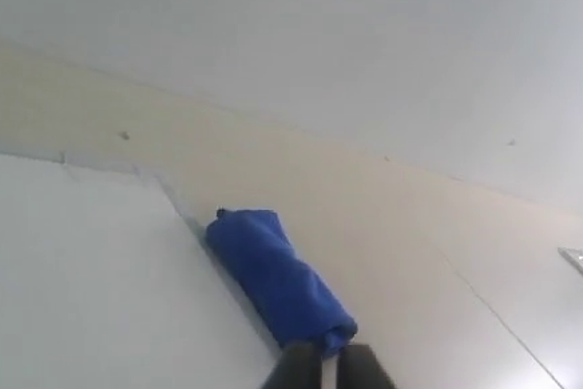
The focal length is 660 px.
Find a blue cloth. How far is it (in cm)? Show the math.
Pixel: (278, 280)
Edge pixels: (251, 300), (304, 262)
Apparent span = √((304 - 251)² + (300 - 262)²) = 65 px
Physical span ≈ 5.4 cm
Depth = focal length × physical span / apparent span = 660 × 5.4 / 65 = 54.8 cm
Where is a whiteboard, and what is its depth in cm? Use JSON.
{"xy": [51, 297], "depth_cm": 42.7}
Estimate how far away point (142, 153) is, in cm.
63.3
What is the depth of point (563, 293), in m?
1.039
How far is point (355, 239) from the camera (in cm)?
75.5
